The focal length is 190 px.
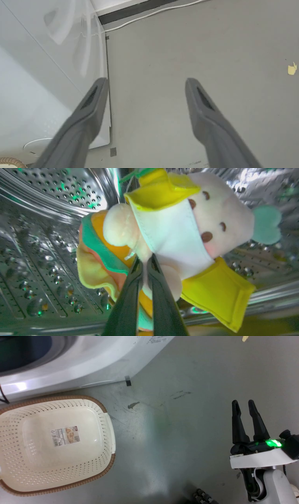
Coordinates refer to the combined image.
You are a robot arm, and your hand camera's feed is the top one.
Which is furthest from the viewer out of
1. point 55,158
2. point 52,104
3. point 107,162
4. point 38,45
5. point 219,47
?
point 219,47

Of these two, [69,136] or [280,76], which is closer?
[69,136]

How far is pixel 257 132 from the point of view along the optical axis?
442 millimetres

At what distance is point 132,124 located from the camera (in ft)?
1.690

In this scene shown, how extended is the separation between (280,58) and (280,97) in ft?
0.411

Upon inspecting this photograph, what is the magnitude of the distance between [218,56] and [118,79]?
12.65 inches

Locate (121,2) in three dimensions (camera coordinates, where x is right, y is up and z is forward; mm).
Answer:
(-114, 326, 734)

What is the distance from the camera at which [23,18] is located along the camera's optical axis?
24.4cm

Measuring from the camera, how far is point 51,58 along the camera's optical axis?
0.951ft

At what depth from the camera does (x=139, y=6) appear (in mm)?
755

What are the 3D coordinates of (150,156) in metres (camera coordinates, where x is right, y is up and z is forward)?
(0.002, -0.169, 0.460)

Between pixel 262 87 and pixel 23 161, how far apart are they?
2.017ft

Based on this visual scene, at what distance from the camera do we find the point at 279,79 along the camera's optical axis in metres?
0.502

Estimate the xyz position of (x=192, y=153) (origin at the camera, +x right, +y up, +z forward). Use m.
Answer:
(0.096, -0.155, 0.445)

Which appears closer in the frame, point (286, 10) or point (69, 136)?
point (69, 136)

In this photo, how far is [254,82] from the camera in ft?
1.682

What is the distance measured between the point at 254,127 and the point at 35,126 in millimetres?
457

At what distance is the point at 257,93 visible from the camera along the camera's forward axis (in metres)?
0.494

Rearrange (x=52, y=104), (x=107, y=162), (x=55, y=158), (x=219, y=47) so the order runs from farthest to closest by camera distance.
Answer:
(x=219, y=47) → (x=107, y=162) → (x=52, y=104) → (x=55, y=158)

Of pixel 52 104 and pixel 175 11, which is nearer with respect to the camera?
pixel 52 104

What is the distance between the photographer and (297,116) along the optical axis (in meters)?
0.442

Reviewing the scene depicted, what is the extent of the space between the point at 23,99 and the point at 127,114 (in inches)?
11.70

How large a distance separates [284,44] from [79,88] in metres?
0.575
